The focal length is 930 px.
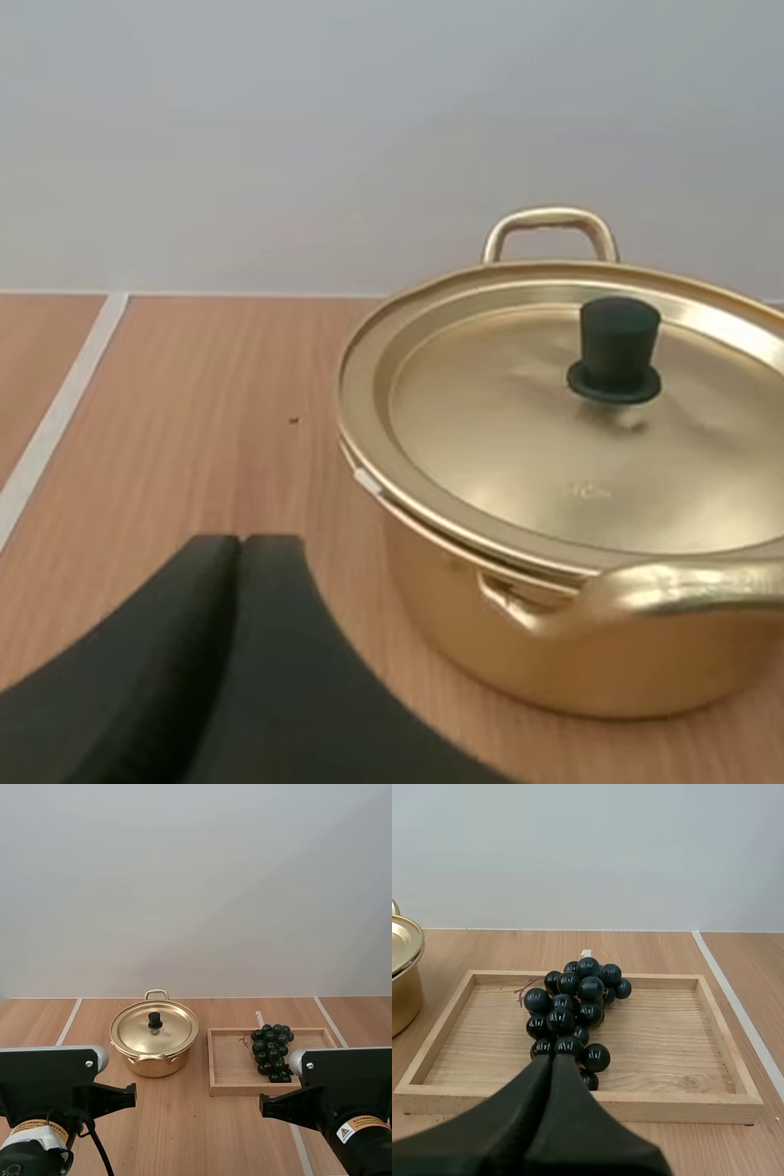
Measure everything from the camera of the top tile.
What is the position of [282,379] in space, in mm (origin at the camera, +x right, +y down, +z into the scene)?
(-50, -6, 422)

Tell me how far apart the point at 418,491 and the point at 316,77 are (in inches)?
10.22

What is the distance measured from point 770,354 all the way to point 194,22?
11.40 inches

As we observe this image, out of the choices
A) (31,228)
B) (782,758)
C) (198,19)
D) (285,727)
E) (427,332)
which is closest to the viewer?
(285,727)

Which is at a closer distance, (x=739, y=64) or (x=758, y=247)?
(x=739, y=64)

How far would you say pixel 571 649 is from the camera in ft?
0.803

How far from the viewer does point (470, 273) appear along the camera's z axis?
0.346 m

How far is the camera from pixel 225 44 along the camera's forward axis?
1.388 feet

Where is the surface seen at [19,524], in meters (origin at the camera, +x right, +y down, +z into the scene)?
(-0.137, 0.049, 0.334)

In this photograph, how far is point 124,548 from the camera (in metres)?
0.327

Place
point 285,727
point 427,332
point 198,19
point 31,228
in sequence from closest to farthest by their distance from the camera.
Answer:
point 285,727 < point 427,332 < point 198,19 < point 31,228

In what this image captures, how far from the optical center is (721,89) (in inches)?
17.18

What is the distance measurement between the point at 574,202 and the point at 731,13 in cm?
11.1

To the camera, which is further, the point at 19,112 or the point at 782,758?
the point at 19,112

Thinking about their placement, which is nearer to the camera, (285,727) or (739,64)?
(285,727)

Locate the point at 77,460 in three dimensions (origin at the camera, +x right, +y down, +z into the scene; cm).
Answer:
(-12.8, 2.8, 36.9)

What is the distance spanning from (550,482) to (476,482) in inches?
0.77

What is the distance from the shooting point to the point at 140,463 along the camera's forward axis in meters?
0.369

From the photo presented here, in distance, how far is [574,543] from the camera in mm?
233

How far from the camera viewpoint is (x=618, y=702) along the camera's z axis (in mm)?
263

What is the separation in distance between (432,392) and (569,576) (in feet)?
0.287

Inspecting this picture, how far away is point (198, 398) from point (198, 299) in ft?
0.314

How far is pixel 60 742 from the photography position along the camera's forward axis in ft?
0.218
